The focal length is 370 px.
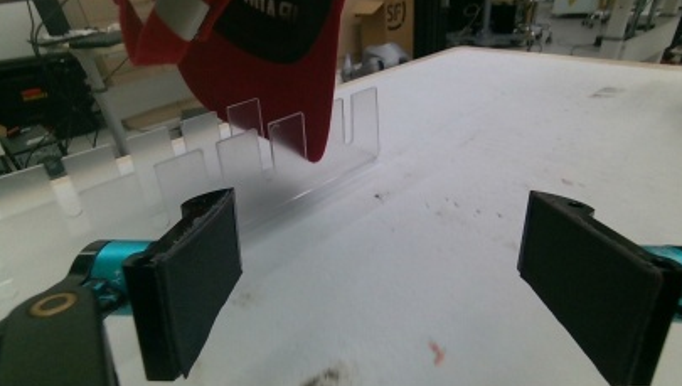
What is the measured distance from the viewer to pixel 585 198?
26.2 cm

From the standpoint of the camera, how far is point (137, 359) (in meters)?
0.184

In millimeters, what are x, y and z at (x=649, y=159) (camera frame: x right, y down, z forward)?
(256, -28, 298)

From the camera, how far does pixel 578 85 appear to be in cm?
46.8

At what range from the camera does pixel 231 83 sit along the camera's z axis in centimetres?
28.2

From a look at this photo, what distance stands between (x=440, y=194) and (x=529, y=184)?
2.79 inches

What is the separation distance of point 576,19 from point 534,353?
14.926 ft

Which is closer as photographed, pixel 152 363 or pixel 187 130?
pixel 152 363

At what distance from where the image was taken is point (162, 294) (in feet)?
0.215

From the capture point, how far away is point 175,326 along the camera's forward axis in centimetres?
6.9

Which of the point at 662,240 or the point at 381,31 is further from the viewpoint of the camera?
the point at 381,31

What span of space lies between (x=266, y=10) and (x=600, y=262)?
23.3cm

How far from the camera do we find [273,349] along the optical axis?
18.1 centimetres

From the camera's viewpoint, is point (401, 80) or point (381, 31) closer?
point (401, 80)

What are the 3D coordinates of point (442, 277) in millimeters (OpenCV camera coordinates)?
(59, 49, 211)

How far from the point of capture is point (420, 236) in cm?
24.3

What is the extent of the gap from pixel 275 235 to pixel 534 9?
13.275ft

